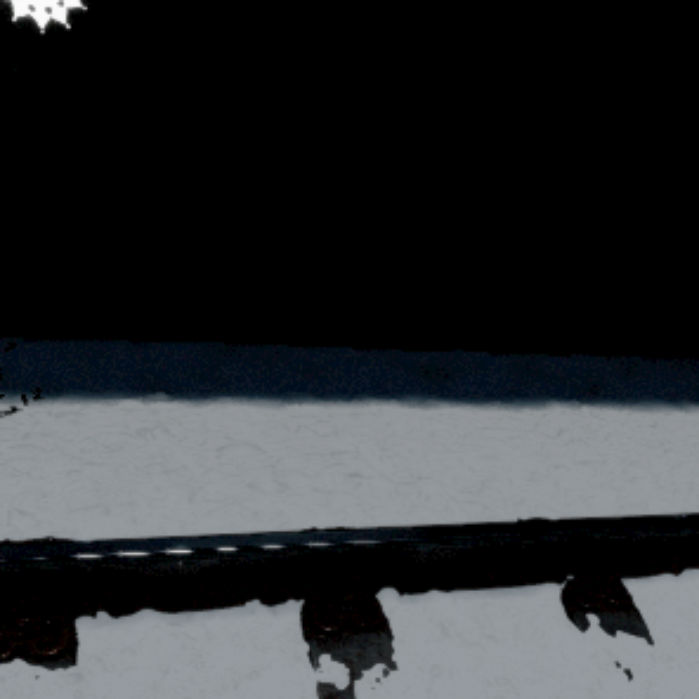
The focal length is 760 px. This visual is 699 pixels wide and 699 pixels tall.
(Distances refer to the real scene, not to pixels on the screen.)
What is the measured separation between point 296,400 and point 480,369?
1.05m

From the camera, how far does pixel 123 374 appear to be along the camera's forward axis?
339cm

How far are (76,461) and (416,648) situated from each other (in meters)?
1.36

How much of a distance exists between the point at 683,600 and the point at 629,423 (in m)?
1.30

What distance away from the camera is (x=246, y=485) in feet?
8.60

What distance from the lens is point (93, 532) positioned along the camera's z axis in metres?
2.30

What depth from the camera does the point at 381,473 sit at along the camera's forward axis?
2.81 meters

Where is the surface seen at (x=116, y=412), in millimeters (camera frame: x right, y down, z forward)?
(-896, 273, 3056)

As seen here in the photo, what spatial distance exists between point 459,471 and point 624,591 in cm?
80

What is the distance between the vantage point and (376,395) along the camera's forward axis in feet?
11.5

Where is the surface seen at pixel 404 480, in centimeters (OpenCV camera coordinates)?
(21, 50, 276)

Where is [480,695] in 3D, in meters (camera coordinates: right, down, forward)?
(0.36, 0.96, 1.93)

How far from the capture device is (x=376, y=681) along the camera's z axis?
196 cm

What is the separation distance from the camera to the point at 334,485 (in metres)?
2.69

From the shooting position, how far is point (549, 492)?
2.79 m

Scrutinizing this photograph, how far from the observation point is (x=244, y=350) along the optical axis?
3.73 meters
